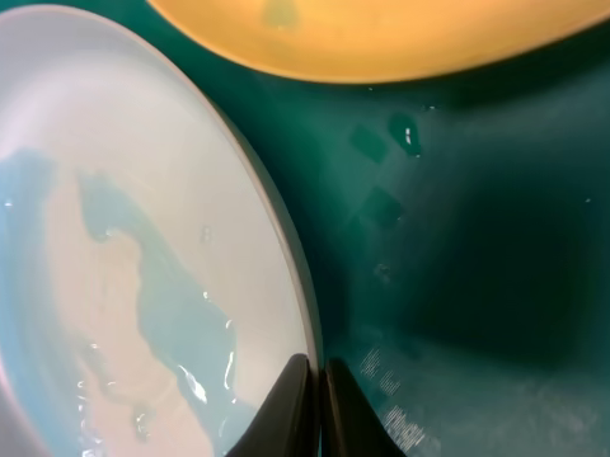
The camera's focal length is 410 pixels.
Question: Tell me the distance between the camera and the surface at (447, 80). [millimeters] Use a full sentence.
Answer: The camera's distance to the surface at (447, 80) comes out to 97 millimeters.

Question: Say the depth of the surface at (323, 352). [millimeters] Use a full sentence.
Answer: The range from the camera to the surface at (323, 352) is 119 millimeters.

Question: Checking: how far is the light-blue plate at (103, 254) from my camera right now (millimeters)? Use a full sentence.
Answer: The light-blue plate at (103, 254) is at a depth of 156 millimeters.

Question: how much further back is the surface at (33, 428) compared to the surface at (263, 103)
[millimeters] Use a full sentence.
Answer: Along the optical axis, the surface at (33, 428) is offset behind the surface at (263, 103) by 63 millimeters.

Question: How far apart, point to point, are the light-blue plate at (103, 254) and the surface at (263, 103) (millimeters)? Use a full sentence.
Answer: A straight line from the light-blue plate at (103, 254) to the surface at (263, 103) would be 87 millimeters long.

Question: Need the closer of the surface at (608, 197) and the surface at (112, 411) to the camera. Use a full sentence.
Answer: Of the surface at (112, 411) and the surface at (608, 197), the one nearer the lens is the surface at (608, 197).

